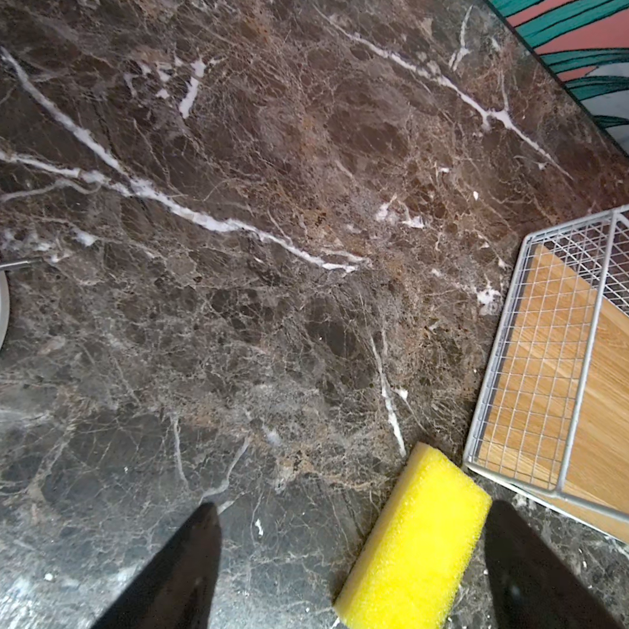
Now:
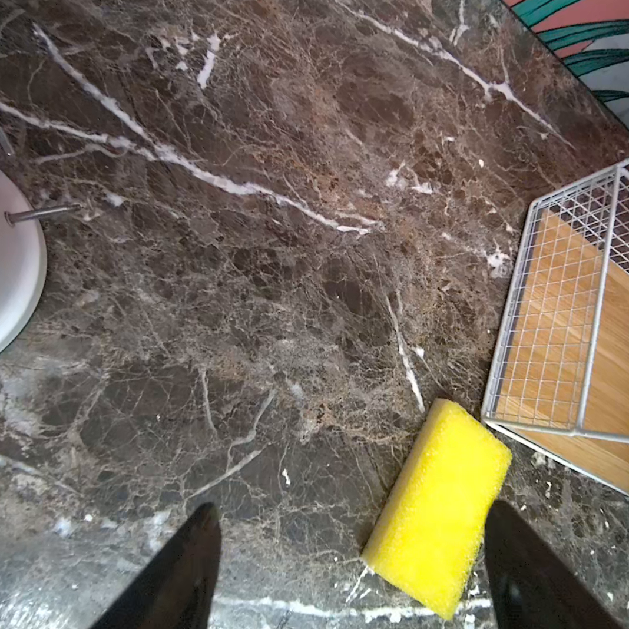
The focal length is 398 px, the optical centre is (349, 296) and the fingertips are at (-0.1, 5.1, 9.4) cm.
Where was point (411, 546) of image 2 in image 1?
[384, 599]
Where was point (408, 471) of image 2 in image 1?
[385, 520]
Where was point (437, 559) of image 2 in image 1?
[410, 611]
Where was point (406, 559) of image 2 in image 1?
[379, 613]
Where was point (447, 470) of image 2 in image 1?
[425, 520]
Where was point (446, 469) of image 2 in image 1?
[423, 519]
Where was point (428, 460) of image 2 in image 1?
[406, 510]
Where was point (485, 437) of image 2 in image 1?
[465, 484]
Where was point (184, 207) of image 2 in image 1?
[160, 245]
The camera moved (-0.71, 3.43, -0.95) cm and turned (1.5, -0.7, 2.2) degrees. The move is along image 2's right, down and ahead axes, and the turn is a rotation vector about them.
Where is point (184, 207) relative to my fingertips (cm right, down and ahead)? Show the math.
Match in image 1: (160, 245)
Lens distortion: small
Without the rotation = (160, 245) rotated by (-1.5, 0.7, -2.2) degrees = (165, 263)
Disparity in y = 263 − 207 = 56 px
Pixels from centre = 263 − 296 = -33 px
Depth = (focal length × move down − pixels from centre × move ahead) / disparity = (398 × 3.43 − (-33) × (-0.95)) / 56 = (1365.14 − 31.35) / 56 = 1333.79 / 56 = 23.8 cm
Right of the camera ≈ -9.9 cm
Down from the camera ≈ -5.0 cm
Offset = (right, down, depth) − fingertips = (-9.9, -5.0, 23.8) − (-0.1, 5.1, 9.4) = (-9.8, -10.1, 14.4) cm
If I closed now, would that point be between the fingertips? no
